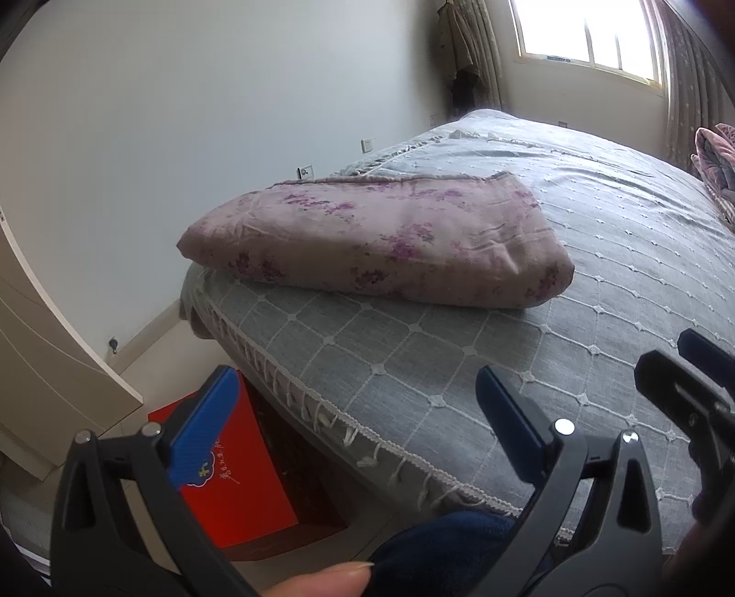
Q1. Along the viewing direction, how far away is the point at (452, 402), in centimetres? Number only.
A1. 26.0

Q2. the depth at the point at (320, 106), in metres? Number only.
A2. 1.305

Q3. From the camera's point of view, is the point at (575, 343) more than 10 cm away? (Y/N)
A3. Y.

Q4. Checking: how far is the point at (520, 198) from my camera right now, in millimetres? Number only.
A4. 375

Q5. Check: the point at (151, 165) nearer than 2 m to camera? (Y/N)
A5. Y.

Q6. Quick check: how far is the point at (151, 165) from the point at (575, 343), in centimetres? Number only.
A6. 136.1

